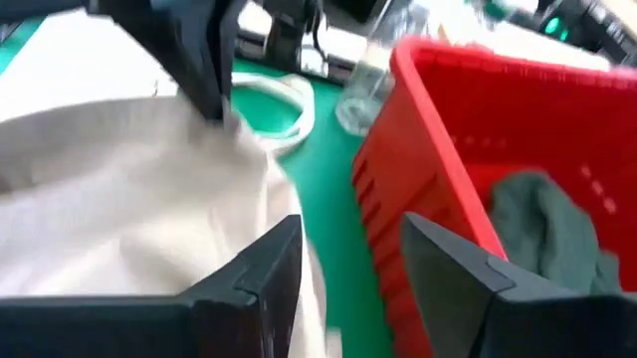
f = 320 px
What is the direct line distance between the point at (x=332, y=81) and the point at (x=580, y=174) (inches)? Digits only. 18.0
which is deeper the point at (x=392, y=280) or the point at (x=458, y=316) point at (x=392, y=280)
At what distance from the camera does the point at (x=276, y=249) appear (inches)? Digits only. 3.1
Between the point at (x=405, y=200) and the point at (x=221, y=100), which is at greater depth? point at (x=405, y=200)
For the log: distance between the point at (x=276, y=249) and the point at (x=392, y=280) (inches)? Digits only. 12.8
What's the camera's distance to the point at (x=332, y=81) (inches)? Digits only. 23.0
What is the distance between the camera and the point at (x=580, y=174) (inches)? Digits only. 21.4
